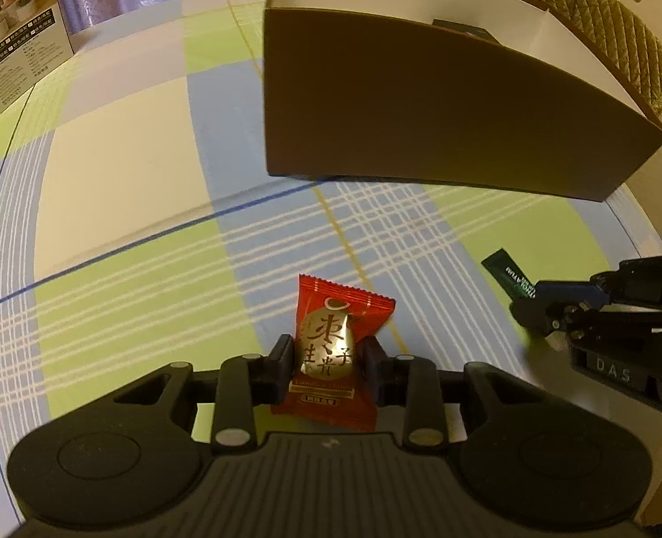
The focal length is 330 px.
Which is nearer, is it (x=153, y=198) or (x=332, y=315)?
(x=332, y=315)

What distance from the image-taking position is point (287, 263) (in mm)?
191

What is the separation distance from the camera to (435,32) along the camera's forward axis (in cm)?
11.8

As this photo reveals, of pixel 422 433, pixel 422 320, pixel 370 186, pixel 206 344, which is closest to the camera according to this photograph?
pixel 422 433

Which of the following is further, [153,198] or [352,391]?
[153,198]

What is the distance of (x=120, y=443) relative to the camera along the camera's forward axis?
0.050 metres

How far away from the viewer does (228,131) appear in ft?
0.747

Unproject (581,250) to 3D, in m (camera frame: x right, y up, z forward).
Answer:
(0.218, 0.016, 0.228)

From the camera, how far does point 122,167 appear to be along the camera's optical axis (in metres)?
0.204

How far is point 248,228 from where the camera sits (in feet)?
0.645

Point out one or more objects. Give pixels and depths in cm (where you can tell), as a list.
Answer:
- brown box (422,113): 16.7 cm
- white product carton (23,46)
- tube (508,274): 20.4 cm
- red candy packet (333,334): 15.0 cm
- quilted chair (621,46)

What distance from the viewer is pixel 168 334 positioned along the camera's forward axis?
163 millimetres

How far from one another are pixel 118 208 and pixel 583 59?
483 millimetres

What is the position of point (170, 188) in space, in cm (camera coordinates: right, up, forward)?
(-10.9, 5.5, 20.2)

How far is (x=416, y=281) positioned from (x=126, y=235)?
0.612 feet

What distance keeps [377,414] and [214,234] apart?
0.451 feet

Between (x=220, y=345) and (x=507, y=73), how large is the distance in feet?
0.699

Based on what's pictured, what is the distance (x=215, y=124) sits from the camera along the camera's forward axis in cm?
22.9
